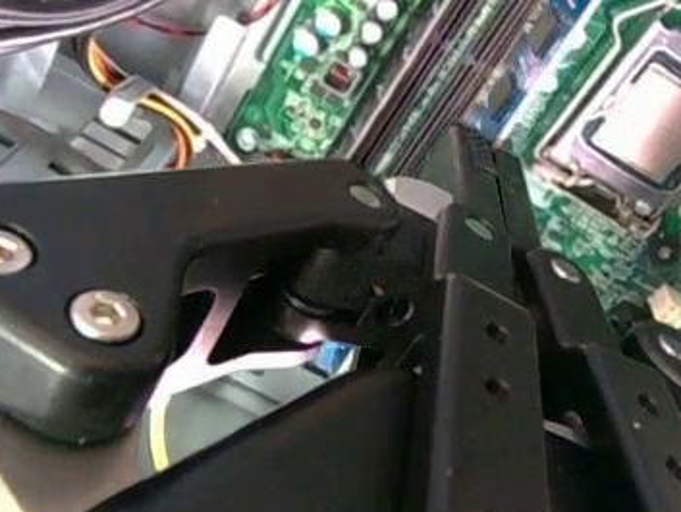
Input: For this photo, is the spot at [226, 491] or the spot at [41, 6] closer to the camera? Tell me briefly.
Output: I'd say the spot at [226, 491].
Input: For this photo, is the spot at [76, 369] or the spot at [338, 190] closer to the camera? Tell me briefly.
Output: I'd say the spot at [76, 369].
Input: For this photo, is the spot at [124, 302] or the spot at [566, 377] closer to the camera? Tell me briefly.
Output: I'd say the spot at [124, 302].
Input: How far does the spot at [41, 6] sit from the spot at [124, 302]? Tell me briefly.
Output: Approximately 5.1 in.
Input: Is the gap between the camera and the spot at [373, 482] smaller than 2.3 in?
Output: Nope.
